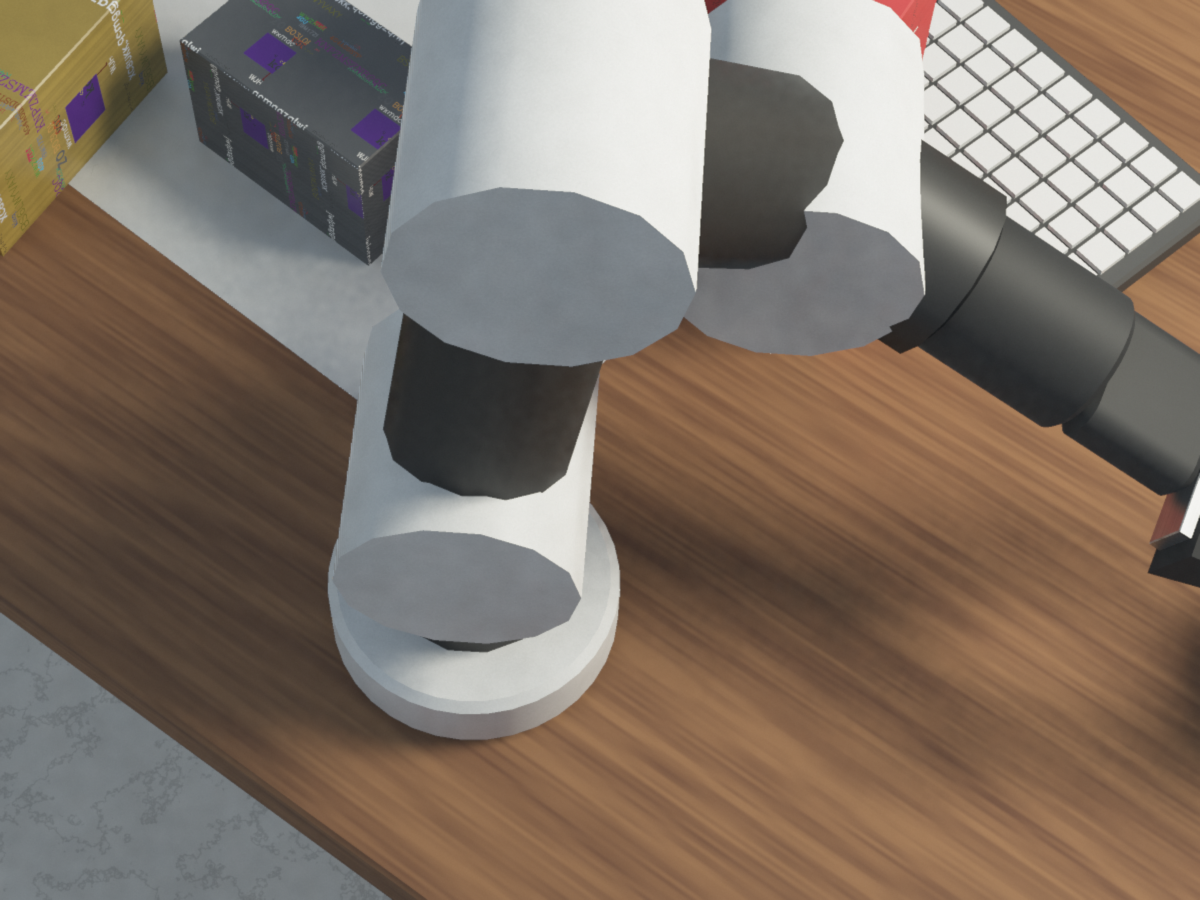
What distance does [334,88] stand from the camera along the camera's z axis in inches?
41.21

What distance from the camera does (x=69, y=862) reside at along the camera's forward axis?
74.56 inches

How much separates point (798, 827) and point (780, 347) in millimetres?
214

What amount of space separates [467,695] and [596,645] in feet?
0.192

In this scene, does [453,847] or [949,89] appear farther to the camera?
[949,89]

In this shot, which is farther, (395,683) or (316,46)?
(316,46)

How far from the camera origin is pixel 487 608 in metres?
0.883

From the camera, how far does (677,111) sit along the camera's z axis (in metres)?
0.688

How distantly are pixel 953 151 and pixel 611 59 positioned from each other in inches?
18.57

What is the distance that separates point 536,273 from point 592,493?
1.172ft

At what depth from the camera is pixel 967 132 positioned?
1120mm

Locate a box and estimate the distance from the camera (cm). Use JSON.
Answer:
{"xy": [304, 108], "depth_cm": 104.1}

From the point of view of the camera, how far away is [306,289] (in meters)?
1.084

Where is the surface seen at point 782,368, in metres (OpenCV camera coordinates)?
(0.085, -0.038, 1.070)

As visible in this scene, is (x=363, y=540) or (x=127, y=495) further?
(x=127, y=495)

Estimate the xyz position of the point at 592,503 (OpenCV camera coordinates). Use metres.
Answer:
(-0.003, 0.024, 1.031)

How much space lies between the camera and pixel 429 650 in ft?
3.131

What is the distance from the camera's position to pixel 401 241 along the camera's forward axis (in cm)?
67.4
